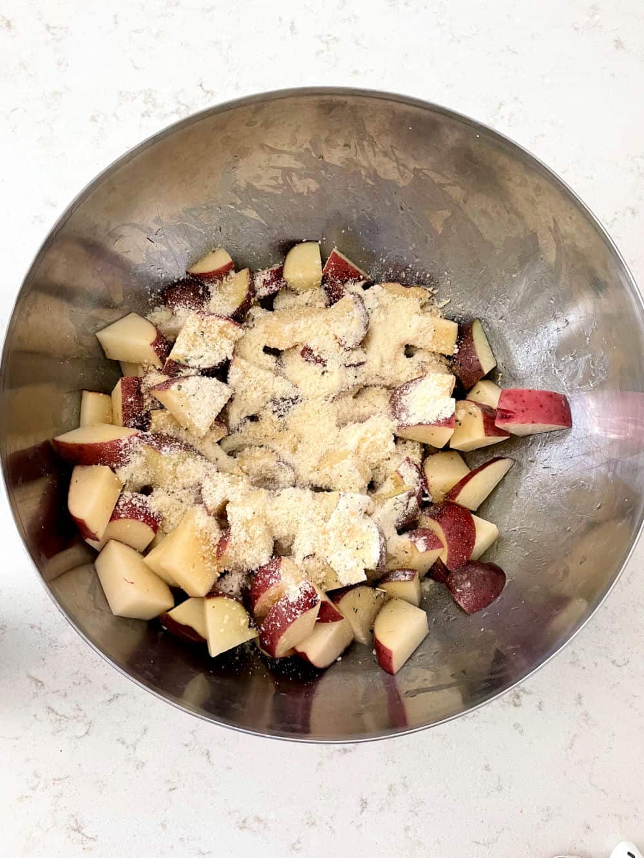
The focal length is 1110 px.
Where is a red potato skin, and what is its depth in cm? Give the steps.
Pixel: (97, 451)
Opposite edges: (58, 453), (139, 442)
Apparent size = √((139 - 58)² + (453 - 442)²) = 82 px
Real size ≈ 3.7 cm
Distance from the camera = focal length × real size / apparent size = 1110 × 3.7 / 82 = 50.1 cm
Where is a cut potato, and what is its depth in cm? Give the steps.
Pixel: (189, 554)
Opposite edges: (179, 586), (203, 509)
Apparent size = √((203 - 179)² + (586 - 509)²) = 81 px
Real size ≈ 3.6 cm
Distance from the camera = focal length × real size / apparent size = 1110 × 3.6 / 81 = 49.3 cm
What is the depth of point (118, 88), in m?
0.581
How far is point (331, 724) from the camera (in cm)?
49.4
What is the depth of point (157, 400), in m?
0.526
